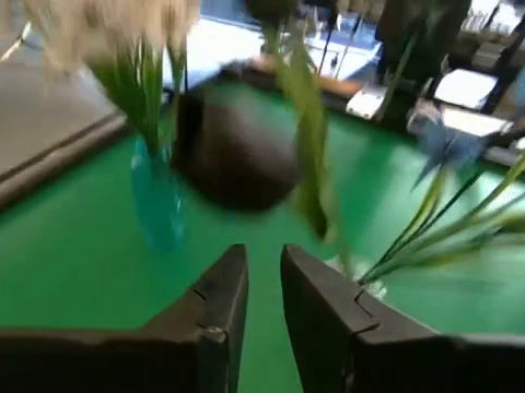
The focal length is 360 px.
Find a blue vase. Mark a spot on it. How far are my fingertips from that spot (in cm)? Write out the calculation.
Where the fingertips would meet: at (254, 261), depth: about 11.0 cm
Blue vase: at (155, 181), depth: about 36.9 cm
Ahead = object depth - fingertip depth = 36.9 - 11.0 = 25.9 cm
Right of the fingertips: about -7.8 cm
Down from the fingertips: about -3.8 cm
Straight-line distance = sqrt(ahead^2 + right^2 + down^2) = sqrt(25.9^2 + (-7.8)^2 + (-3.8)^2) = 27.3 cm
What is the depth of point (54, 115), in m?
2.420
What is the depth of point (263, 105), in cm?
73.2
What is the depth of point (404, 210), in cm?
51.4
